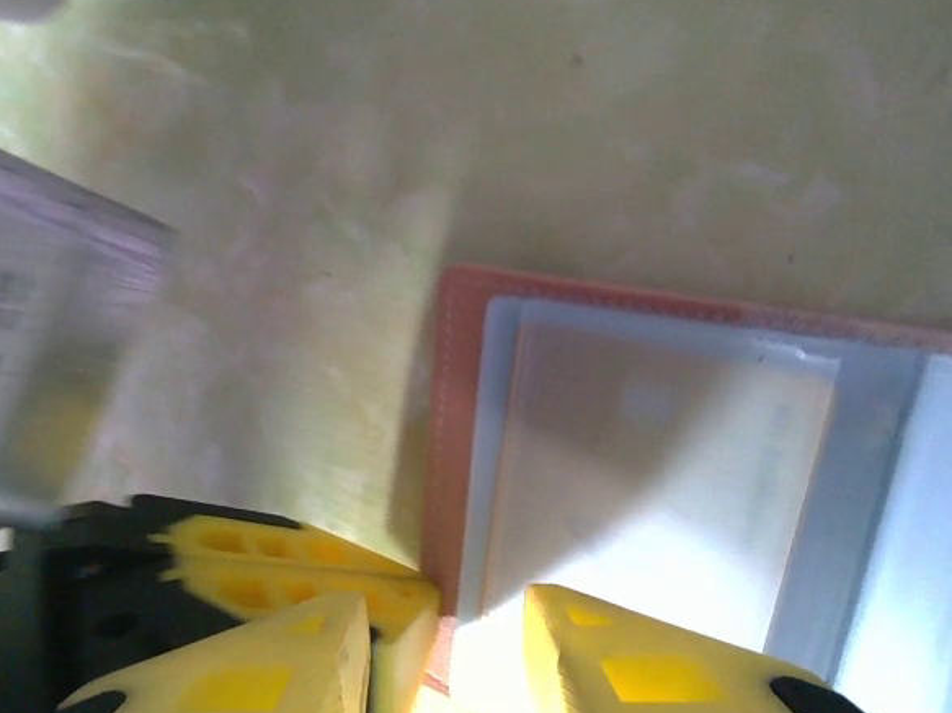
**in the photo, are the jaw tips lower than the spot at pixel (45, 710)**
no

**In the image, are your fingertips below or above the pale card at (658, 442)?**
below

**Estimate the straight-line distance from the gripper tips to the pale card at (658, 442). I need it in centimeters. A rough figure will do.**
5 centimeters

